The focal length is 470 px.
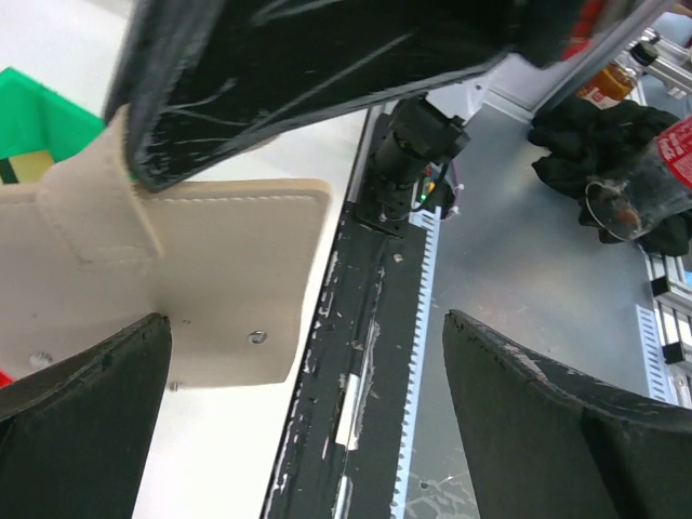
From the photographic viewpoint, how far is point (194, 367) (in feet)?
0.540

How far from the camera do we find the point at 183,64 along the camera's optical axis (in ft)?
0.242

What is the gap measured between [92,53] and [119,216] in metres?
0.553

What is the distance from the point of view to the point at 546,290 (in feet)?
2.149

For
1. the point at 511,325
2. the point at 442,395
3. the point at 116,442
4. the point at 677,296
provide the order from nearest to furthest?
the point at 116,442 < the point at 442,395 < the point at 511,325 < the point at 677,296

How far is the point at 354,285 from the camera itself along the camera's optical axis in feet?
1.729

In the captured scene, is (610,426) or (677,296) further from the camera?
(677,296)

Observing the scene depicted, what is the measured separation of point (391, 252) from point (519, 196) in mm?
274

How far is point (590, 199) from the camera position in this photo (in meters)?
0.743

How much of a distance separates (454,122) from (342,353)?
0.269 m

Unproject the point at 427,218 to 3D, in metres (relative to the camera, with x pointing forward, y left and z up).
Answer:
(0.624, -0.106, 0.053)

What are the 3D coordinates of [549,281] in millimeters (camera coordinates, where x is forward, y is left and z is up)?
(666, -280, -31)

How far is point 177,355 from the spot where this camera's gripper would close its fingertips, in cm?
4.7

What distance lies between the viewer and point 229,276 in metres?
0.120

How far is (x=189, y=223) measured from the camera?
0.101 meters

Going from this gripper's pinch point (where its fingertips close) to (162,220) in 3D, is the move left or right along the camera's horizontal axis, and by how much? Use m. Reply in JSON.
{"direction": "left", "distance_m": 0.027}

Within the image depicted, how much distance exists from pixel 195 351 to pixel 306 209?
3.12 inches

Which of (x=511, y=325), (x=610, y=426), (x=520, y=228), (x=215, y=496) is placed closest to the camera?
(x=610, y=426)

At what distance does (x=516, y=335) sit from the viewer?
59.3 cm

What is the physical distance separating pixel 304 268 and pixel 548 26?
0.074 metres

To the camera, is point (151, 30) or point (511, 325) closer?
point (151, 30)

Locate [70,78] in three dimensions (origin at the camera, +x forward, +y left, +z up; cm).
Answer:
(49.8, 30.8, 20.3)

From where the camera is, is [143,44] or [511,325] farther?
[511,325]

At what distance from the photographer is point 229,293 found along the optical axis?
12.7 centimetres

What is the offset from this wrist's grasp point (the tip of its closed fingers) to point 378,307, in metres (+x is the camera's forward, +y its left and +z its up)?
(0.377, -0.049, -0.035)

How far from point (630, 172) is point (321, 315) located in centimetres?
52.7

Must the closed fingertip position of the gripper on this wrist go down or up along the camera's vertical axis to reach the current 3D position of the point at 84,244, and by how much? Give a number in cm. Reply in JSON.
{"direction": "up", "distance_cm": 2.2}
